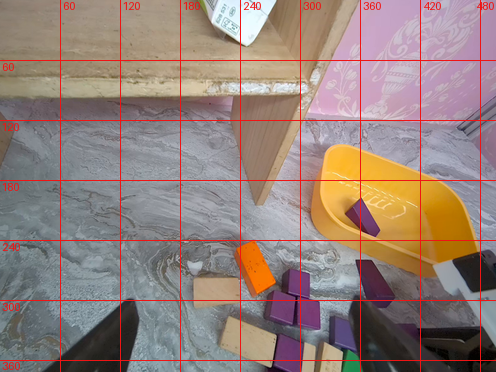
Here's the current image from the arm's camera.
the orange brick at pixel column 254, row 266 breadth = 35 millimetres
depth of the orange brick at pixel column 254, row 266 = 283 millimetres
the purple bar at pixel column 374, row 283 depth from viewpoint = 313 millimetres
